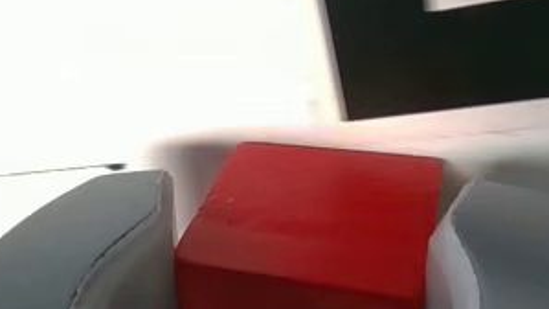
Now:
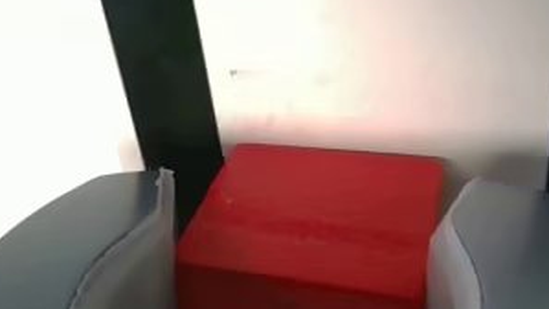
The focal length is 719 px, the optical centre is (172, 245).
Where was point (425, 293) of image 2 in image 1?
on the gripper
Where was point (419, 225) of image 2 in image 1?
on the gripper
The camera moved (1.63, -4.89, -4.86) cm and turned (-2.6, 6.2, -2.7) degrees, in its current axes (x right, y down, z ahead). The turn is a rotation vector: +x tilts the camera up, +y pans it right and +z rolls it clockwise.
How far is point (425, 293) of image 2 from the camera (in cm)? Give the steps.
Same point in image 1: it moves with the camera, so can't triangulate
Depth ≈ 10.6 cm
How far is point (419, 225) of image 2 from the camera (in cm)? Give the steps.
Same point in image 1: it moves with the camera, so can't triangulate
Depth ≈ 11.8 cm
